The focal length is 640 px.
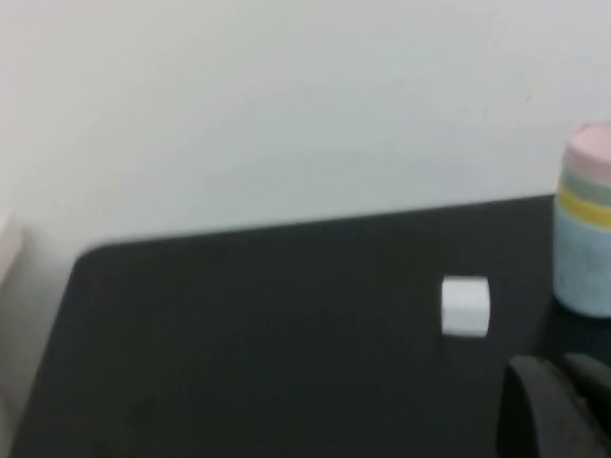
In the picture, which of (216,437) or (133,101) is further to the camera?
(133,101)

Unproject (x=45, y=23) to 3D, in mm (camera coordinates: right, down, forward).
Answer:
(-215, -170, 541)

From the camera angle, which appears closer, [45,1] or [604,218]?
[604,218]

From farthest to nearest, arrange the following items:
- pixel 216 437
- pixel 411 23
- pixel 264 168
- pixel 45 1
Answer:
pixel 264 168, pixel 411 23, pixel 45 1, pixel 216 437

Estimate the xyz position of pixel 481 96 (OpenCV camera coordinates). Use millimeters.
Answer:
(170, -128, 628)

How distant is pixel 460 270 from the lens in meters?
0.575

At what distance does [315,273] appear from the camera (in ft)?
1.913

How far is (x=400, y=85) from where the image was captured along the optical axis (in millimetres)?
611

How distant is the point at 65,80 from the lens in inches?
22.36

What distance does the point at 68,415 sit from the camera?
0.444 meters

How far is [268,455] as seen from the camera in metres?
0.403

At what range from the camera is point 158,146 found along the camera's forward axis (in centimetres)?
61.2

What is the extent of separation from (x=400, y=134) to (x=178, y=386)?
32.9cm

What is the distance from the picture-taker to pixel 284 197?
66.0 centimetres

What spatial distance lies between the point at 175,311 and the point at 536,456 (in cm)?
47.7

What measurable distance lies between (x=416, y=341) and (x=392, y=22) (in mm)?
283

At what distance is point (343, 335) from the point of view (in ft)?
1.651

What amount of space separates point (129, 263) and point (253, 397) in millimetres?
226

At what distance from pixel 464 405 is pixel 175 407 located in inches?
7.72

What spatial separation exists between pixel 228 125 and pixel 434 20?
8.26 inches

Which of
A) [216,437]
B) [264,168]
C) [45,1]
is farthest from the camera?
[264,168]

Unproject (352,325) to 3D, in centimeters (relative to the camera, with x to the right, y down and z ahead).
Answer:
(3.7, 7.7, 51.3)

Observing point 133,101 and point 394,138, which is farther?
point 394,138
